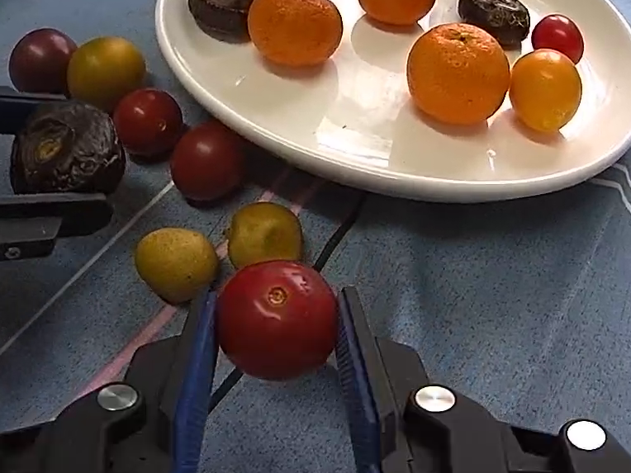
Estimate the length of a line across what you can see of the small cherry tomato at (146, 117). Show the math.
True size ≈ 3.1 cm
Endpoints: (136, 90), (162, 155)
Apparent size = √((162 - 136)² + (155 - 90)²) = 70 px
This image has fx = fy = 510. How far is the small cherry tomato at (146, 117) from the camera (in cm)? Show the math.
Depth = focal length × true size / apparent size = 510 × 3.1 / 70 = 22.6 cm
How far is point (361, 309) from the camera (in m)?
0.107
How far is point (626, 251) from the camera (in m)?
0.176
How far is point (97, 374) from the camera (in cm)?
15.6
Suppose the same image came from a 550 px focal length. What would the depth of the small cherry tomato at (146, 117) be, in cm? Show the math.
Depth = focal length × true size / apparent size = 550 × 3.1 / 70 = 24.4 cm
